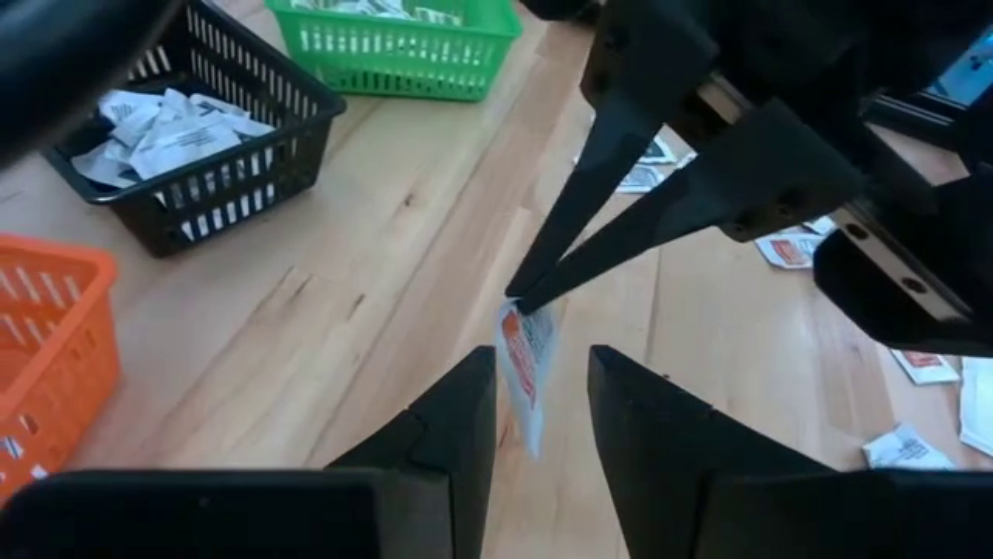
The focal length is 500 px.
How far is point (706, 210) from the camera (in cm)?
11.9
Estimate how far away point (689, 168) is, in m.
0.118
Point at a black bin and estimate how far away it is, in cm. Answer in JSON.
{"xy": [211, 61], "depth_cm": 29.0}
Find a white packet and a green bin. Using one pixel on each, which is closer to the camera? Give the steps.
White packet: pixel (897, 451), depth ≈ 24.2 cm
Green bin: pixel (374, 55), depth ≈ 31.5 cm
Comparison: 24.2 < 31.5
Answer: white packet
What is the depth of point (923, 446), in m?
0.247
